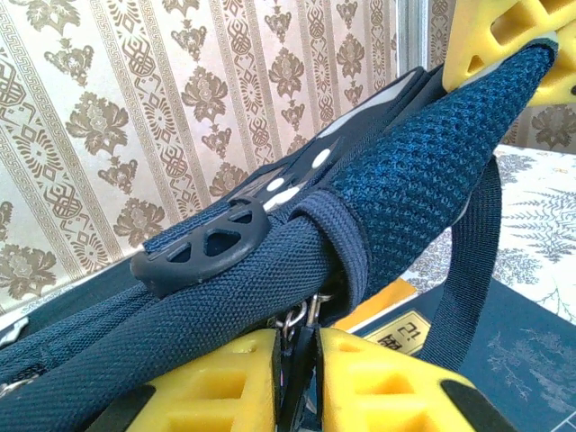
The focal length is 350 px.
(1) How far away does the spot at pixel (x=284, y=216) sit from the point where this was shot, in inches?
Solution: Measured from the camera, the spot at pixel (x=284, y=216) is 3.3 inches away.
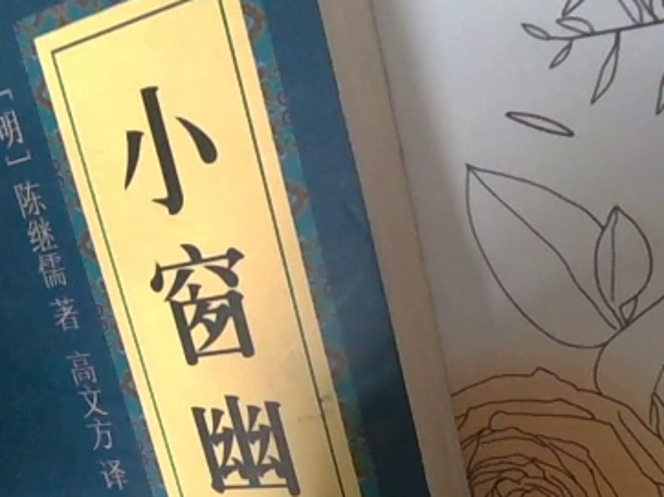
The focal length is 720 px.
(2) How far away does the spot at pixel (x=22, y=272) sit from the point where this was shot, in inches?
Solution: Measured from the camera, the spot at pixel (x=22, y=272) is 4.1 inches away.
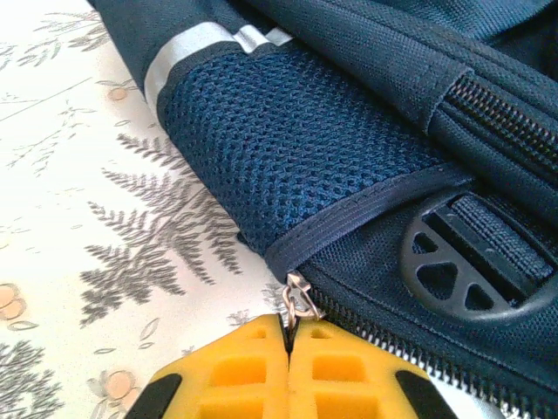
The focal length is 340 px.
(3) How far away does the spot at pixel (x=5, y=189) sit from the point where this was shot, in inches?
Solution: Measured from the camera, the spot at pixel (x=5, y=189) is 5.9 inches away.
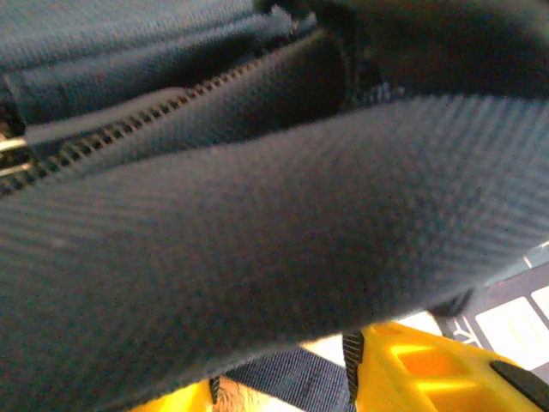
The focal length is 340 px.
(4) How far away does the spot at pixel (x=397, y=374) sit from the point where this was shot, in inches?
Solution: Measured from the camera, the spot at pixel (x=397, y=374) is 2.4 inches away.
